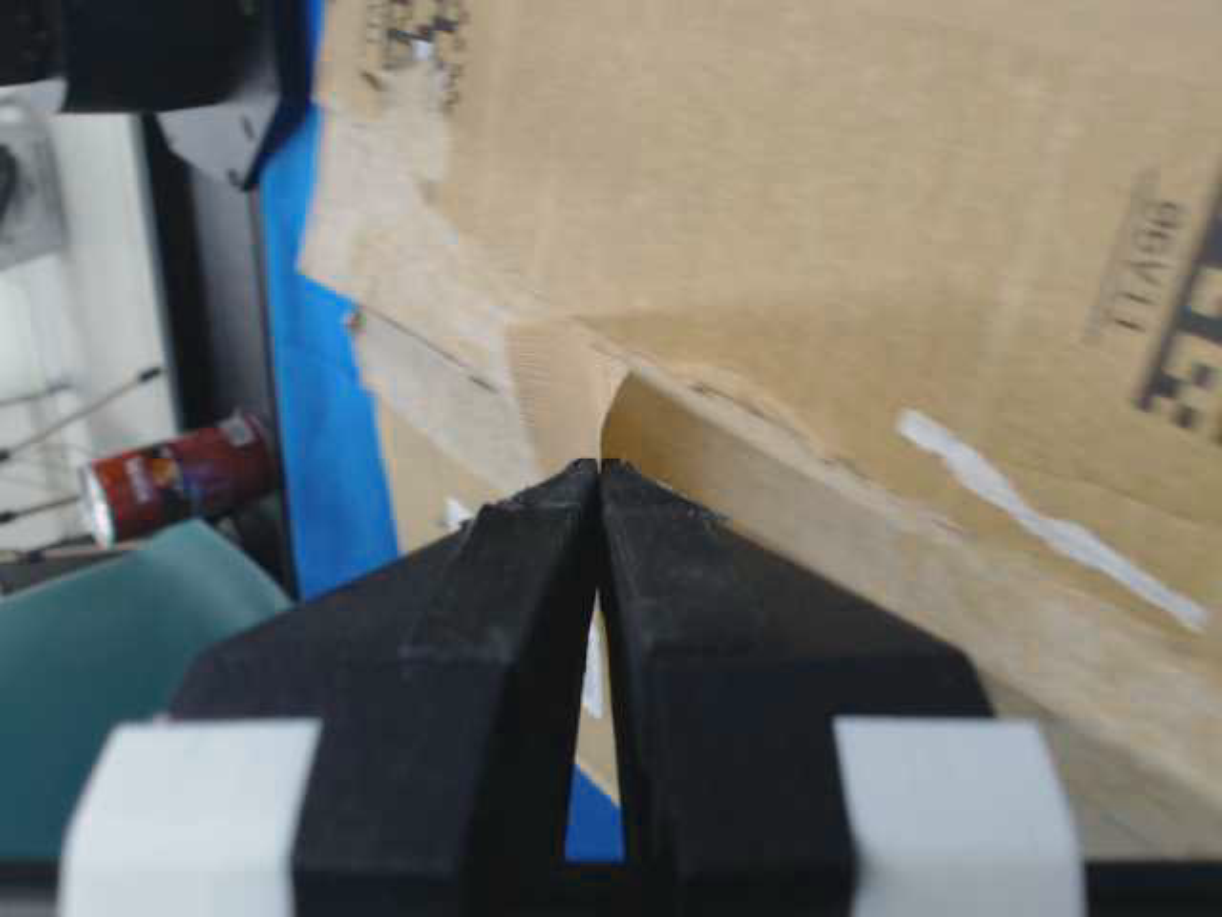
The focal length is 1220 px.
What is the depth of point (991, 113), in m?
0.136
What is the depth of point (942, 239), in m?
0.145
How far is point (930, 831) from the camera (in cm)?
6.2
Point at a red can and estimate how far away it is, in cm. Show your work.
Location: (205, 472)
Edges: (85, 513), (269, 450)
Apparent size = sqrt((269 - 85)^2 + (513 - 450)^2) = 194 px
True size: about 11.7 cm
Distance = focal length * true size / apparent size = 1220 * 11.7 / 194 = 73.6 cm
